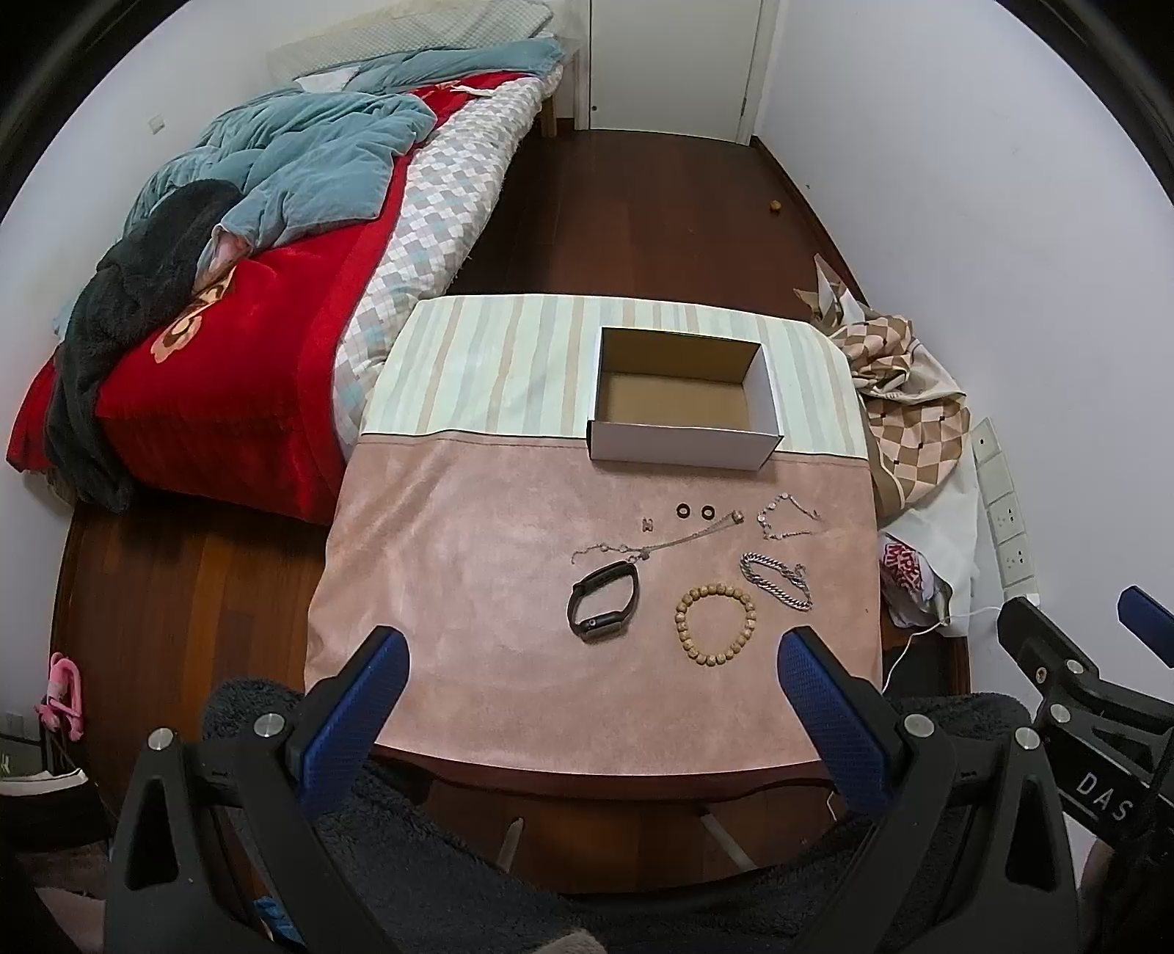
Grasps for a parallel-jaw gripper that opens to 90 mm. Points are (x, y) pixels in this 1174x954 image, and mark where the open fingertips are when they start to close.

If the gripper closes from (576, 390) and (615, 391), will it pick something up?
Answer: Yes

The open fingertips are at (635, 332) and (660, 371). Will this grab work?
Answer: Yes

